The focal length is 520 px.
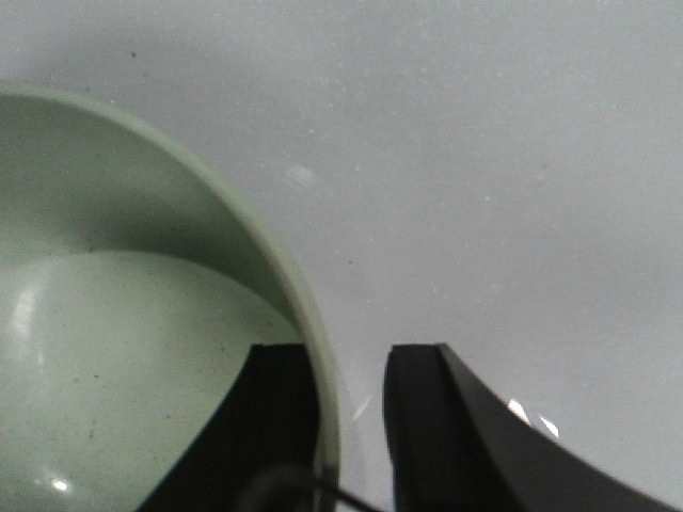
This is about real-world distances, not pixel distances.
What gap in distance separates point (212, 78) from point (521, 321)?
0.371 feet

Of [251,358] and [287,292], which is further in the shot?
[287,292]

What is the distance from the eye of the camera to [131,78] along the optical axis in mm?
160

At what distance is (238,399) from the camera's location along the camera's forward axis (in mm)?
89

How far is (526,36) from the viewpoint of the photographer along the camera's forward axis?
5.59 inches

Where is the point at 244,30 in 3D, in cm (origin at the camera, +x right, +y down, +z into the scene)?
(-2.7, -6.2, 15.3)

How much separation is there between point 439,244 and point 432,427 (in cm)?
7.2

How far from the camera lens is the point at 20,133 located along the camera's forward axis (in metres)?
0.133

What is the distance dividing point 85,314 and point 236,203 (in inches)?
2.21

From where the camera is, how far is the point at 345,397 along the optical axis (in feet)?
0.515

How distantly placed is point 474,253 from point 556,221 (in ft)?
0.076

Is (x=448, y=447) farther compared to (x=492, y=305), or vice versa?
(x=492, y=305)

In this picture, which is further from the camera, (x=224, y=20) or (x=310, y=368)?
(x=224, y=20)

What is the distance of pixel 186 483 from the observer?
0.071 metres

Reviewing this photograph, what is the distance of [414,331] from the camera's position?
0.152 metres

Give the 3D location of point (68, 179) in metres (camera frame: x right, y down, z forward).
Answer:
(-0.073, -0.017, 0.143)

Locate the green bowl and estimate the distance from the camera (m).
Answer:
(127, 321), 0.158 m

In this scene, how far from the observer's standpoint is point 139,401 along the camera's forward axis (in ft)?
0.520
